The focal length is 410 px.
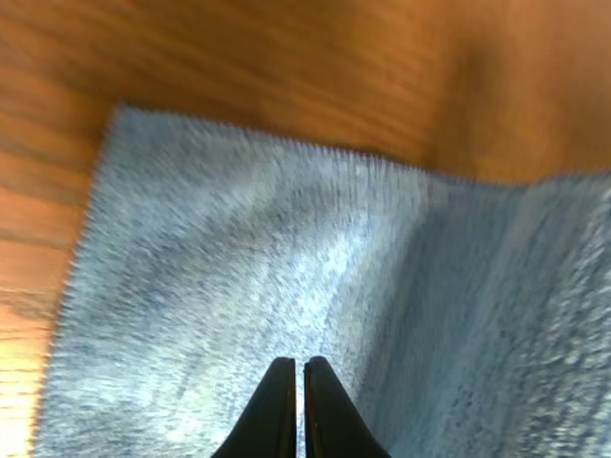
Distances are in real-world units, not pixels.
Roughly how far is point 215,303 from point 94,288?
0.137ft

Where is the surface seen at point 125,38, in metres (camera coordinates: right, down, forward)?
(-0.053, -0.056, 0.119)

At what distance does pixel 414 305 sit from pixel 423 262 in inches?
0.79

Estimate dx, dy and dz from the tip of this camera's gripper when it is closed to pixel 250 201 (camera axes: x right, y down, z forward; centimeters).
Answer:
(-1.7, -4.4, 5.6)

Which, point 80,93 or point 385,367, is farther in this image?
point 385,367

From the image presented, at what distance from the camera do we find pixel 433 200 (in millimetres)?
194

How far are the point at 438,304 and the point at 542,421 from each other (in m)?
0.059

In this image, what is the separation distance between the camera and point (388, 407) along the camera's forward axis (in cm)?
18.8

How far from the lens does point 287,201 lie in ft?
0.516

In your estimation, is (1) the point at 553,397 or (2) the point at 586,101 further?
(2) the point at 586,101

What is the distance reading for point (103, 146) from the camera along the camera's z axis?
0.123 meters

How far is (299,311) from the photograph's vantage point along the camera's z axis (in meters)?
0.171

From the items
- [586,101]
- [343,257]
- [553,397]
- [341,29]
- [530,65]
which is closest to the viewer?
[553,397]

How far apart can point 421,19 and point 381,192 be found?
73mm

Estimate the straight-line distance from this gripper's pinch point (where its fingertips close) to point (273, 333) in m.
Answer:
0.073

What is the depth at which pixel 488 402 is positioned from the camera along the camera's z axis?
0.143 metres

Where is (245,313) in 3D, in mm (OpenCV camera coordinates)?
(-23, 33, 159)

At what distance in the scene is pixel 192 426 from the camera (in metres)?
0.158

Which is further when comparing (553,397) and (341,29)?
(341,29)

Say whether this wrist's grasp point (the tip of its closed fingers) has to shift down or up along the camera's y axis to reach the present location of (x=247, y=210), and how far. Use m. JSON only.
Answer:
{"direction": "up", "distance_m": 0.041}

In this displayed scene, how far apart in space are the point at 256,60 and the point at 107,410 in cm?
13.2

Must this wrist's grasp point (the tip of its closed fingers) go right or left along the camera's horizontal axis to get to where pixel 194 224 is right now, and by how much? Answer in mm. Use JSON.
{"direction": "left", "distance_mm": 35}

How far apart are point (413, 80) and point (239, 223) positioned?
9.6 cm

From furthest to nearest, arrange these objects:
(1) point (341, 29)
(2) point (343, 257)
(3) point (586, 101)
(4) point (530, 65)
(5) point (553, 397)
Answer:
(3) point (586, 101), (4) point (530, 65), (2) point (343, 257), (1) point (341, 29), (5) point (553, 397)

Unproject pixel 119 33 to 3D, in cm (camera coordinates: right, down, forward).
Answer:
(-5.4, -5.7, 11.8)

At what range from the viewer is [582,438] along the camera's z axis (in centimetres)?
12.1

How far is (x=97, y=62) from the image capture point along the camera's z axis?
0.385 feet
